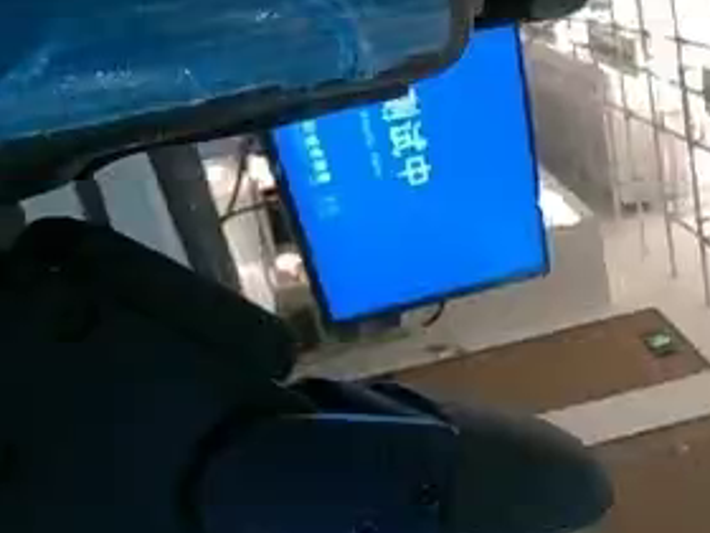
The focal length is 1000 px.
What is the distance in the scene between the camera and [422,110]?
4.344 feet

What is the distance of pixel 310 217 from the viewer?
1391 millimetres

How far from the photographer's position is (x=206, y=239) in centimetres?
129.8

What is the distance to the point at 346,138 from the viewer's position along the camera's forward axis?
133.1 centimetres

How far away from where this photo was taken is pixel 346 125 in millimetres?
1322

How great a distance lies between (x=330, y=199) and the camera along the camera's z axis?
4.526 feet

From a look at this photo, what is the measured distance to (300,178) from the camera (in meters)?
1.357
